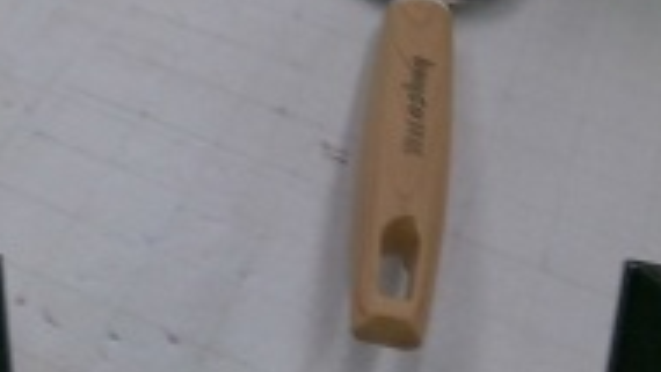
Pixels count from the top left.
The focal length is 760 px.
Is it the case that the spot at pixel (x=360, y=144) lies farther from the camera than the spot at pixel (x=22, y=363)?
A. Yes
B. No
A
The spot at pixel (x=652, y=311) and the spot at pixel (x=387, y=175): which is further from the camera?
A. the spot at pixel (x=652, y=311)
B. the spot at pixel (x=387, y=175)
B
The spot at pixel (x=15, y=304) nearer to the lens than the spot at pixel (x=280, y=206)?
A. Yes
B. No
A
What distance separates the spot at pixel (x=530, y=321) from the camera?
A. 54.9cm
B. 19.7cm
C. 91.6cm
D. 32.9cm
B
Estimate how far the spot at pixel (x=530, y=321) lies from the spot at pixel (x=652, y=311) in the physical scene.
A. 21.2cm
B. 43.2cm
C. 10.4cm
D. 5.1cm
C
